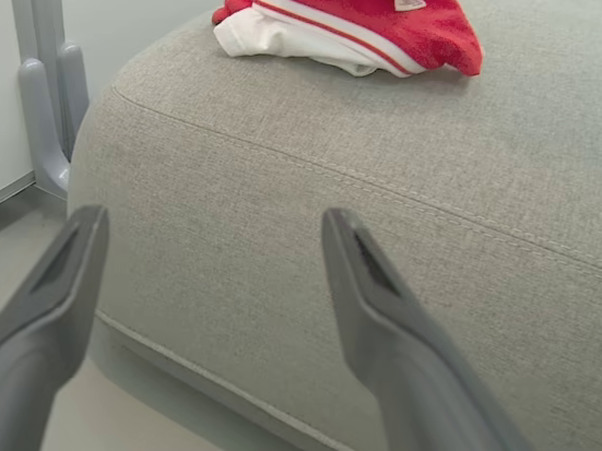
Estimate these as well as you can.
Q1. What is the distance between the camera and point [4, 120], in inches? Roughly is fine.
A1. 24

Q2. Where along the depth axis is point [143, 143], counting from the camera, in inches? Roughly is fine.
A2. 15

Q3. How far is point [99, 109] from me, looking through this camera, in inches? Roughly is fine.
A3. 16

Q4. Not the pixel distance, the real one: how far is point [302, 420] from point [143, 143], in inches? Roughly is fine.
A4. 10

Q5. Say how far point [219, 444] is from point [263, 252]. Measure in inches. Roughly is fine.
A5. 10

Q6. Need the camera-distance difference: point [219, 444] minus point [389, 19]. Measure in inches. Roughly is fine.
A6. 6

Q7. What's the camera's distance to point [302, 420], in inches? Roughly is fine.
A7. 17

Q8. Kindly provide the distance between point [389, 19] and point [99, 109]. Measure in inches. Roughly is fine.
A8. 9

